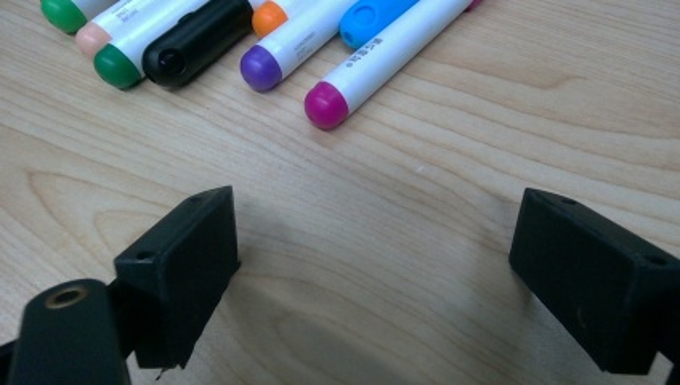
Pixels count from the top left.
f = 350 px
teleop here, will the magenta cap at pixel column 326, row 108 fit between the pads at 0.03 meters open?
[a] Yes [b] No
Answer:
a
